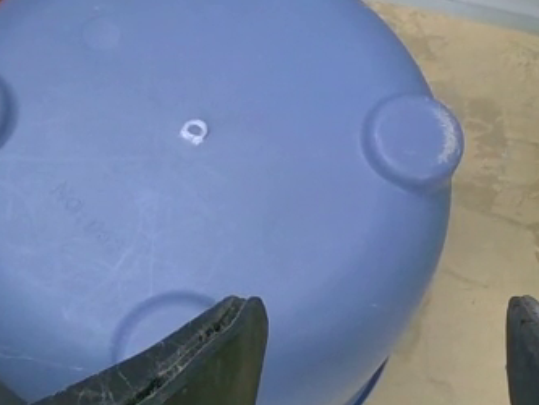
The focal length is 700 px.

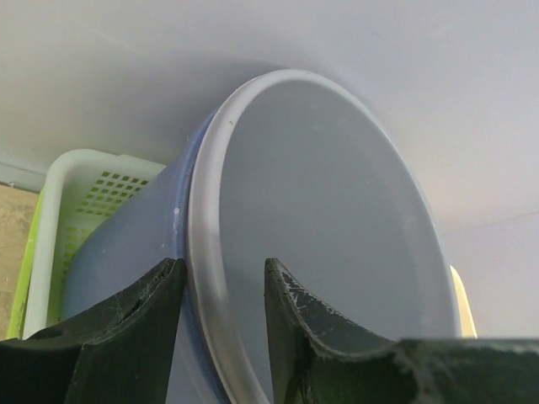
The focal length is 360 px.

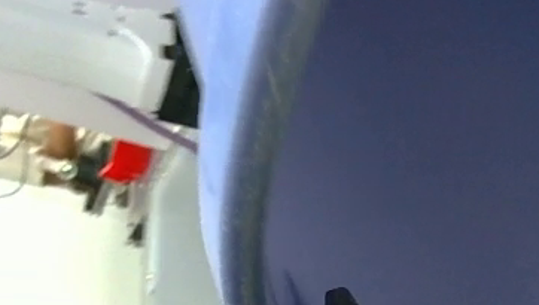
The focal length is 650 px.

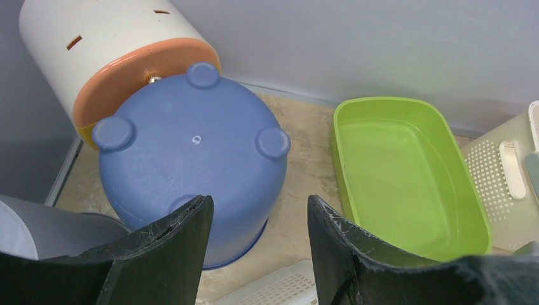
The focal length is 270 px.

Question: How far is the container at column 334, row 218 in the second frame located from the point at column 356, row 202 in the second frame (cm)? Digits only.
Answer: 2.4

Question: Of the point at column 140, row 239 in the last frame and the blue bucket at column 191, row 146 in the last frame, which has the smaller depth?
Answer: point at column 140, row 239 in the last frame

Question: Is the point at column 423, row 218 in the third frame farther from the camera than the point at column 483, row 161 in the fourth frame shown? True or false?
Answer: False

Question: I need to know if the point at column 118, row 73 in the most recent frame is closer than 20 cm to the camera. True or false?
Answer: False

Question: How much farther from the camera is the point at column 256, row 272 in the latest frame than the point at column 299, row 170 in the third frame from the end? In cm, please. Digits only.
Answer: 20.5

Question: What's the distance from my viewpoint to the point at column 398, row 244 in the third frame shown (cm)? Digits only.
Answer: 16.7

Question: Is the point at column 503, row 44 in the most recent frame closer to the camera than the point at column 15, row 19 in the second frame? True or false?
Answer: False

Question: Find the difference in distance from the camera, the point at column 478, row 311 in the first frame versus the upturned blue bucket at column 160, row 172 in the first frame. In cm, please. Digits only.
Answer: 25.5

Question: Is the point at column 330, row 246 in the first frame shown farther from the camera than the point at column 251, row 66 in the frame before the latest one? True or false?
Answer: True

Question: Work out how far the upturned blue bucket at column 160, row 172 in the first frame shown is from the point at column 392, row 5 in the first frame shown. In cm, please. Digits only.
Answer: 41.0

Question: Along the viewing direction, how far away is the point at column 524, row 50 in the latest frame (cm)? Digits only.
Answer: 48.7

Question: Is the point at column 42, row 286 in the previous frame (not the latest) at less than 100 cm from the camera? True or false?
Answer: False

